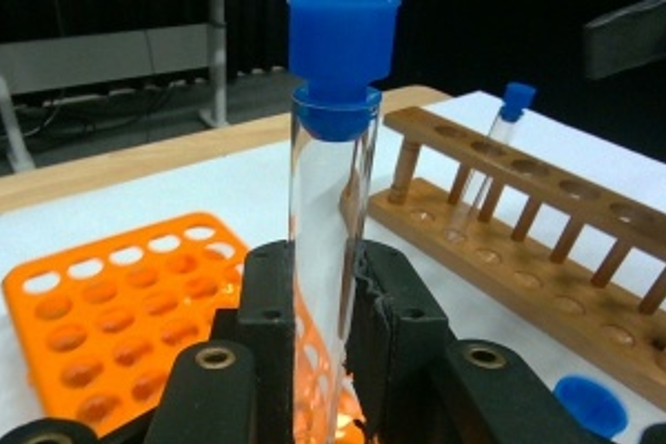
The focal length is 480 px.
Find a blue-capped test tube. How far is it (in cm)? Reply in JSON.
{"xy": [338, 27], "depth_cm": 6.0}
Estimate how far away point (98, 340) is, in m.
0.217
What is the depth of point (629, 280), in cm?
34.8
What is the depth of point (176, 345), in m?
0.218
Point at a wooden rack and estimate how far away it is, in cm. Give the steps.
Position in the image: (658, 351)
Endpoints: (522, 316), (582, 178)
Span in the image = √((582 − 522)² + (316 − 178)²) = 150 px
Actual span ≈ 9.2 cm
Depth = focal length × actual span / span in the image = 480 × 9.2 / 150 = 29.4 cm
